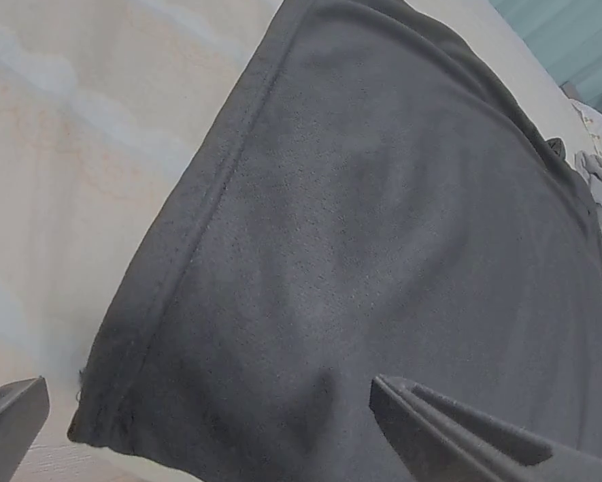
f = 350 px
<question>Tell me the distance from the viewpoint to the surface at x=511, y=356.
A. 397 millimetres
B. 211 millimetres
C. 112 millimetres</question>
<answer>B.</answer>
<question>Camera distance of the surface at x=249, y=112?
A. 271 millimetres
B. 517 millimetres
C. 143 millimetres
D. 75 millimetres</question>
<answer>C.</answer>
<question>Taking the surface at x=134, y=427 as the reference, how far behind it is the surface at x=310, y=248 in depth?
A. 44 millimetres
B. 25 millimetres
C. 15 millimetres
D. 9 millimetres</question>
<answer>A.</answer>
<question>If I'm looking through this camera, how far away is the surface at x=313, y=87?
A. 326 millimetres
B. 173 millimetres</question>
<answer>B.</answer>
